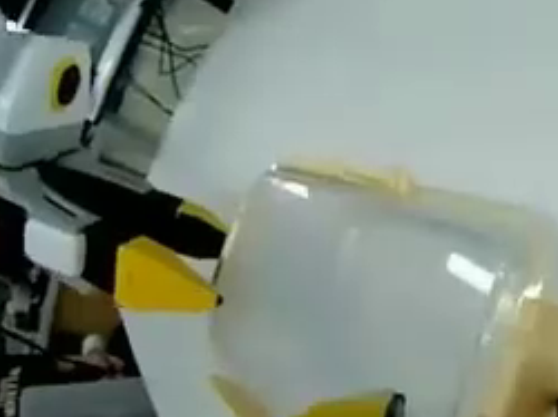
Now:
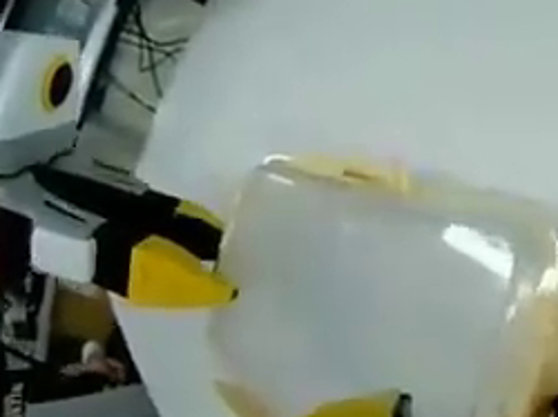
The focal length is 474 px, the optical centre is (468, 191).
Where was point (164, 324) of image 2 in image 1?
[165, 321]
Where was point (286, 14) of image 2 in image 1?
[306, 25]
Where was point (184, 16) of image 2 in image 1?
[206, 24]
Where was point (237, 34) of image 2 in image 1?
[257, 43]
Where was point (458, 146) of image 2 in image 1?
[465, 157]
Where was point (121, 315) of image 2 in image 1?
[125, 314]
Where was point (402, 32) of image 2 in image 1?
[418, 47]
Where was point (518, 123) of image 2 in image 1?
[524, 137]
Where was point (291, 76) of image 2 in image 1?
[307, 86]
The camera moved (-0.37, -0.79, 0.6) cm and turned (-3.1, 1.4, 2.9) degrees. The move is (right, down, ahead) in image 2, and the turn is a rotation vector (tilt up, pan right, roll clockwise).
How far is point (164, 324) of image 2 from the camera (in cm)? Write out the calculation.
Same point in image 1: (165, 321)
Lens distortion: too large to triangulate
Estimated depth ~ 41.2 cm
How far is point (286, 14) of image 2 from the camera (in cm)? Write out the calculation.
Same point in image 1: (306, 25)
Lens distortion: too large to triangulate
Estimated depth ~ 42.0 cm
